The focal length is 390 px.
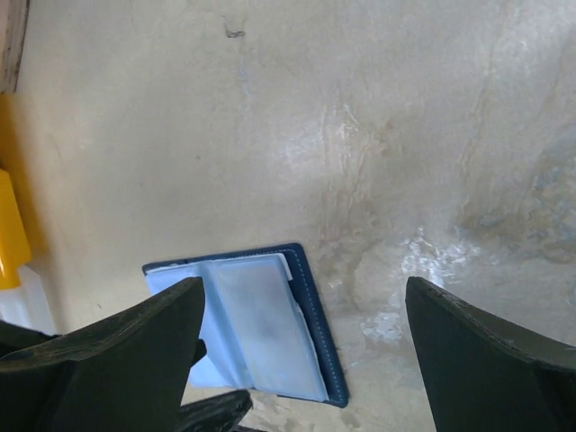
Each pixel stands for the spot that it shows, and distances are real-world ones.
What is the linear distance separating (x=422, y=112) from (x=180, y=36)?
0.143 meters

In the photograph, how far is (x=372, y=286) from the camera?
19.7 centimetres

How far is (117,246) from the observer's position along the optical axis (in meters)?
0.334

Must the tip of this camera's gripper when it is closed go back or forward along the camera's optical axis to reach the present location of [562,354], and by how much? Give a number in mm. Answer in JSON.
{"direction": "back", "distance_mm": 74}

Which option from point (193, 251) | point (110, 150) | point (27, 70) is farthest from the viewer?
point (27, 70)

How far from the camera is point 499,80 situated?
137 millimetres

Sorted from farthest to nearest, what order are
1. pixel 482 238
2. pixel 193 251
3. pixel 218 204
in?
pixel 193 251, pixel 218 204, pixel 482 238

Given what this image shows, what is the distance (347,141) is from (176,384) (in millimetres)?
122

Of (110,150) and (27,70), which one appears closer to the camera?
(110,150)

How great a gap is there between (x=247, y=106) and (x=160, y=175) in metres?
0.094

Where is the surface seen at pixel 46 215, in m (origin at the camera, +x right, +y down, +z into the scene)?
(-0.239, 0.000, 0.396)

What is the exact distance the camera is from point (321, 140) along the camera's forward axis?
0.188 meters

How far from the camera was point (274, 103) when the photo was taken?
19.7cm

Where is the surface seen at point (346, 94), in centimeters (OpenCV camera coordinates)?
(2.6, -5.4, 17.3)

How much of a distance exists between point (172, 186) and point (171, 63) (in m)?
0.078

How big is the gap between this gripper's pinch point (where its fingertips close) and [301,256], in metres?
0.069

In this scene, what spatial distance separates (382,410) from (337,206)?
0.403 feet

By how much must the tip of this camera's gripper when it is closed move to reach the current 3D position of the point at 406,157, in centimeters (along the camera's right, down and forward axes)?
(4.5, -5.4, 1.8)

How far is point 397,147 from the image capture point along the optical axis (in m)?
0.167

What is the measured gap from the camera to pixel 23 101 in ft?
1.143

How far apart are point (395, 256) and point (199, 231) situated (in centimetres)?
13.7

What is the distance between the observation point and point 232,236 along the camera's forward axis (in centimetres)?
24.6

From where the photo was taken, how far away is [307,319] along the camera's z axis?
228 mm

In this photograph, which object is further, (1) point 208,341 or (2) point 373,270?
(1) point 208,341

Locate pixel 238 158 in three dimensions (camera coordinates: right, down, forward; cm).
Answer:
(-2.8, -3.2, 22.3)

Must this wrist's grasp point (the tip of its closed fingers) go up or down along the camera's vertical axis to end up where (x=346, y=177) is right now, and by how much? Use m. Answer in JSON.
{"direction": "up", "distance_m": 0.046}

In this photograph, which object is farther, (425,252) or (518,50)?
(425,252)
